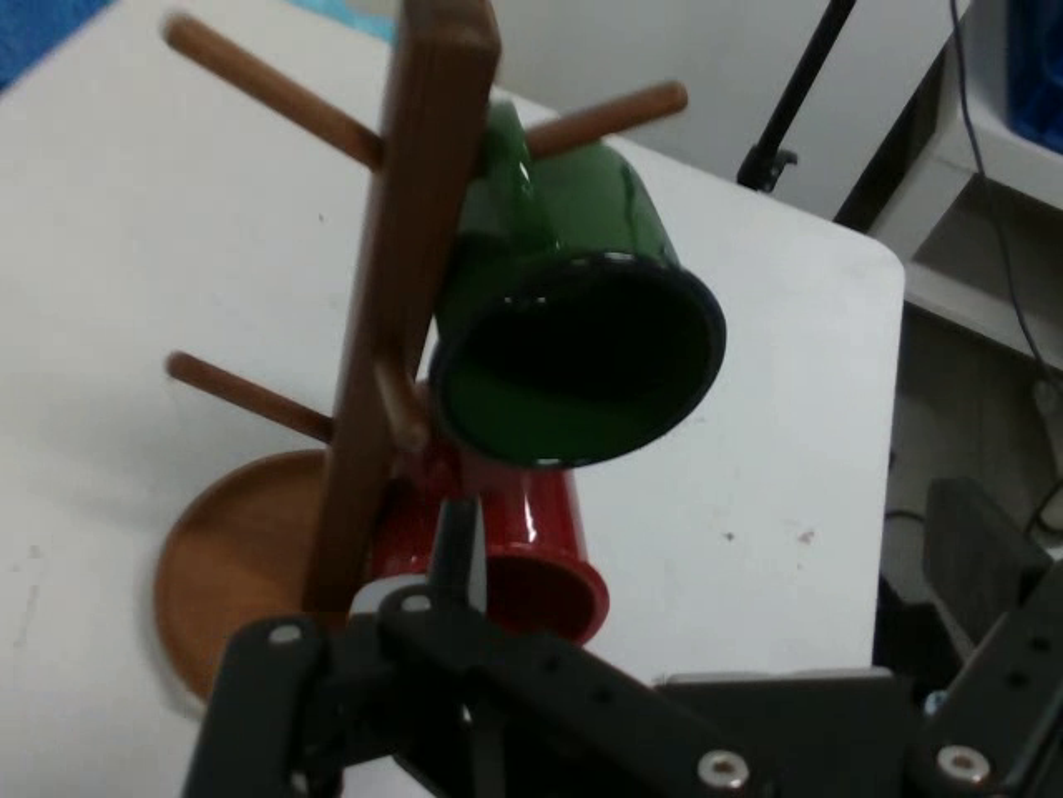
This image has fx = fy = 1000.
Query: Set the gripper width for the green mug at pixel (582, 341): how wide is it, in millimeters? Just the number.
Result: 85
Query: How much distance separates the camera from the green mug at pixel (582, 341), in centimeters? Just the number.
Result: 35.3
